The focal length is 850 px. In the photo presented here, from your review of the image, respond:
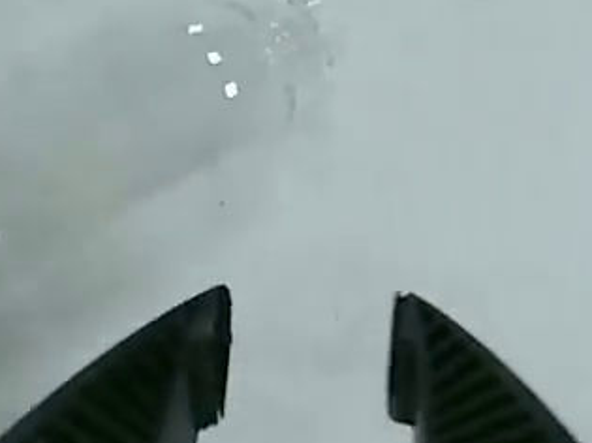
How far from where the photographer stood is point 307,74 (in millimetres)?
234

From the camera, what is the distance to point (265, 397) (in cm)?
23.7

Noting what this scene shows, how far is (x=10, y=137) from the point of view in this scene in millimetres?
231

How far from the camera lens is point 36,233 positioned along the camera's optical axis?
232 millimetres

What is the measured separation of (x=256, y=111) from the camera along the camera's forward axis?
234 millimetres

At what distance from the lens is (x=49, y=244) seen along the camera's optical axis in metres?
0.232

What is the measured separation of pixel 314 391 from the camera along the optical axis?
0.778ft

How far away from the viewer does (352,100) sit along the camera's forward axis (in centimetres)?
23.5

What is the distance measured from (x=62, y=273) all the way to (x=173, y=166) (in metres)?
0.042

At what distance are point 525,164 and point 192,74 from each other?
0.096 m

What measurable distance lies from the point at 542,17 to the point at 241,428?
0.142 metres

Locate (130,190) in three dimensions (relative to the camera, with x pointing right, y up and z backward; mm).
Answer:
(-46, 9, -233)

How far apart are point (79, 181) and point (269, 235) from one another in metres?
0.054

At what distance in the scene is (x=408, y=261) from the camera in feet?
0.778

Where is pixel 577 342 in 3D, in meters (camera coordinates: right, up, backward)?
(0.079, -0.034, -0.238)

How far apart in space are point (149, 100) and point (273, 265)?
57mm

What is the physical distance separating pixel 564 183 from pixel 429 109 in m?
0.043

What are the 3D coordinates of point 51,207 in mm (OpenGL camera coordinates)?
(-67, 4, -232)
